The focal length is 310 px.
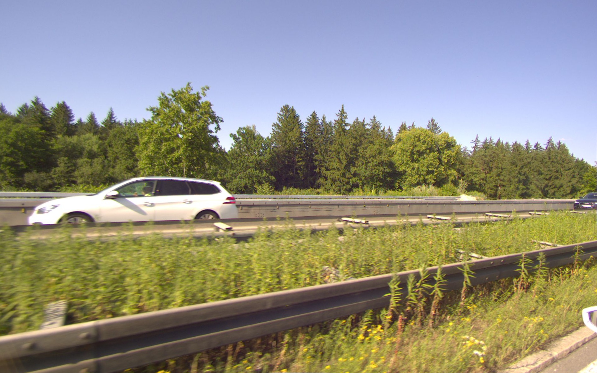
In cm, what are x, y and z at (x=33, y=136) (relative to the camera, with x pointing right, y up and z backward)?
(-5496, 1034, -6304)

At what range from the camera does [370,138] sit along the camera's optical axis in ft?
255

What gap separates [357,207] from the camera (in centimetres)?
1408

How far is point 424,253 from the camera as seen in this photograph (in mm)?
3110

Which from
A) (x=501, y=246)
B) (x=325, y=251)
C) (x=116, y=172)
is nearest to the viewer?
(x=325, y=251)

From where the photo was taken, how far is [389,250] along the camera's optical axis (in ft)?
10.5

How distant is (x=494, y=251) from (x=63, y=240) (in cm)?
474

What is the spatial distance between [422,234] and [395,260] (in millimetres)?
711

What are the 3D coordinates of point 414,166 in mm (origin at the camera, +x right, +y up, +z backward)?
(24540, 4563, -65937)

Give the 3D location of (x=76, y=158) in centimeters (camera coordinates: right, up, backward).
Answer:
(-4749, 607, -6468)

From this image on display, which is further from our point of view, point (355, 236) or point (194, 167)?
point (194, 167)

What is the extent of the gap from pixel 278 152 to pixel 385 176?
85.3ft

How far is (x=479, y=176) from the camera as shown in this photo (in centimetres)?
7969

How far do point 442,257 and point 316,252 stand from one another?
1.51m

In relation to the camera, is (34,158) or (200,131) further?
(34,158)

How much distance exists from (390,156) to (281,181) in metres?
27.2

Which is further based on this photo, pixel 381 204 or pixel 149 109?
pixel 149 109

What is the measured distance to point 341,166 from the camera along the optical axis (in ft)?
246

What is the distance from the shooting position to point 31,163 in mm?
59580

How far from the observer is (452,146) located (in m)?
69.0

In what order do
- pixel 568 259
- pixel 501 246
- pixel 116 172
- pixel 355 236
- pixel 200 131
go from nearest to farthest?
pixel 355 236
pixel 501 246
pixel 568 259
pixel 200 131
pixel 116 172

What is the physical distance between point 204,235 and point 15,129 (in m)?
76.5

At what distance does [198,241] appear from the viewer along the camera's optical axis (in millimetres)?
2775
